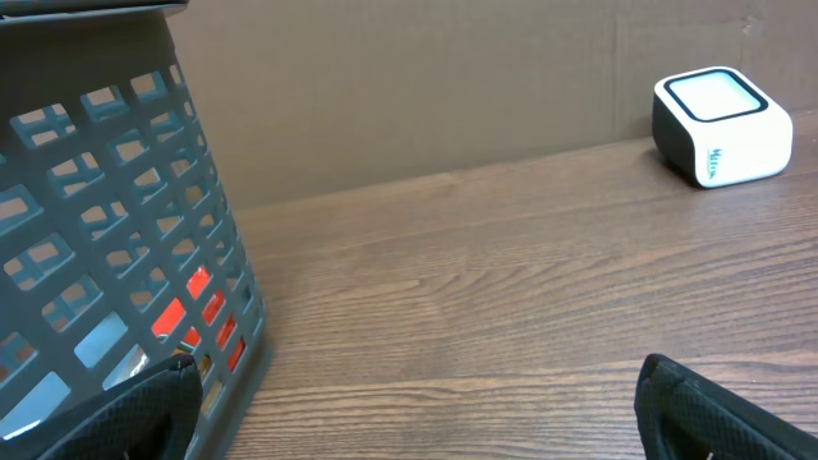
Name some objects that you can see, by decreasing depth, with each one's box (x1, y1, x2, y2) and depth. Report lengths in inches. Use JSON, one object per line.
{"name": "white and black cube", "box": [652, 66, 794, 188], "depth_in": 16.0}
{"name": "red object", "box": [152, 267, 245, 371], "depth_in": 9.5}
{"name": "gray plastic basket", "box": [0, 8, 270, 457], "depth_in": 8.3}

